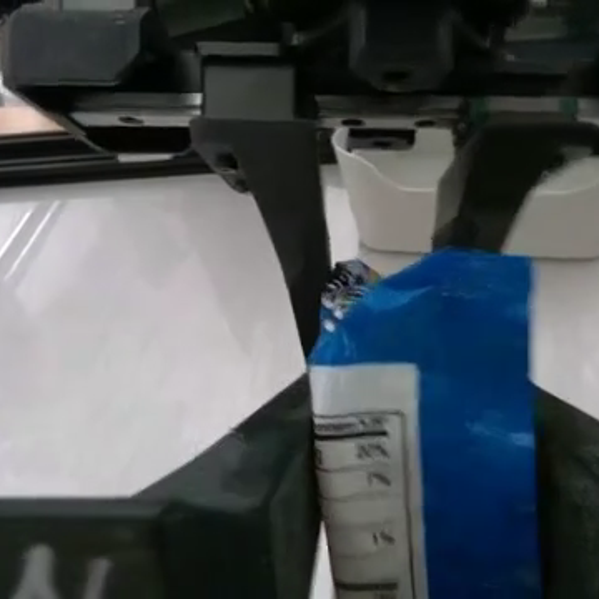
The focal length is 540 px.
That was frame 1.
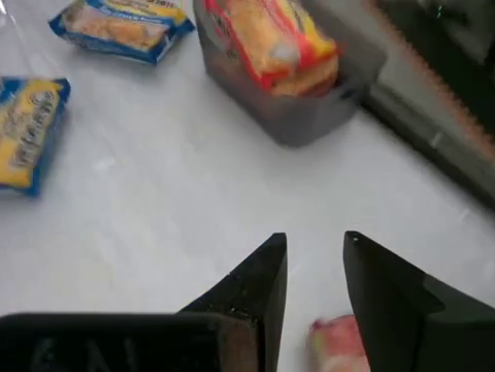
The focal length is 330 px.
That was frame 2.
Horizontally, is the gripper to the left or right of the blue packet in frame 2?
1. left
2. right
2.

